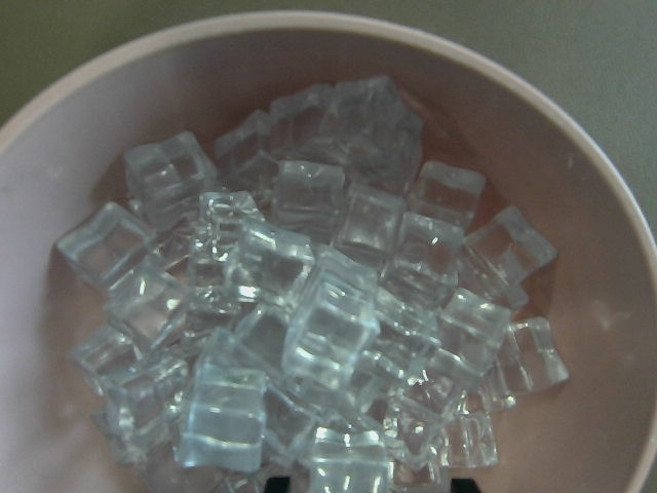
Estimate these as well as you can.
The spot at pixel (111, 214) — depth (mm)?
162 millimeters or so.
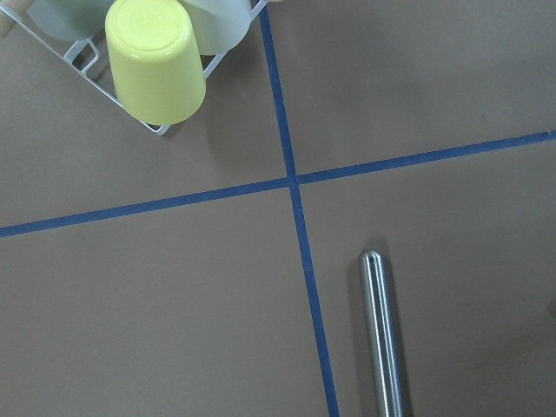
The spot at pixel (489, 254) — depth (mm)?
405 millimeters or so.
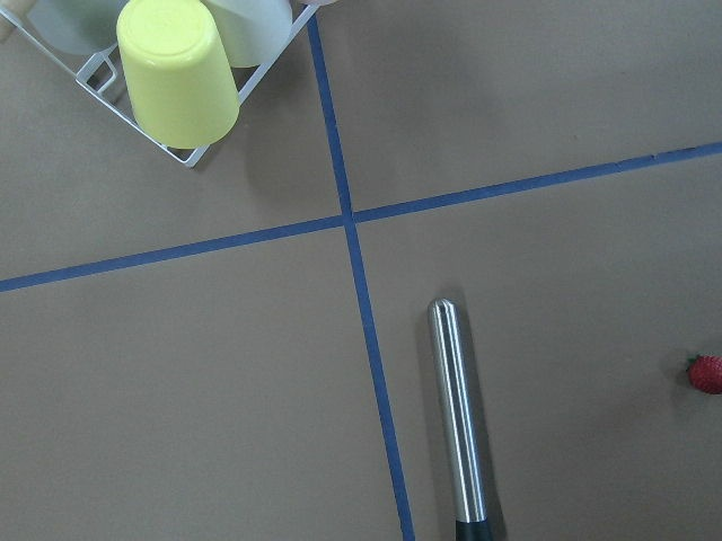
The spot at pixel (246, 52) — depth (mm)?
374 millimeters or so.
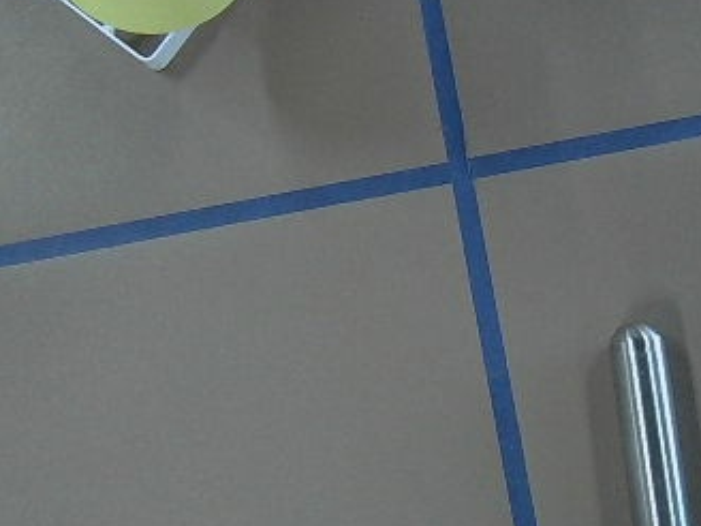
The spot at pixel (306, 497) — depth (mm)?
440 millimeters or so.
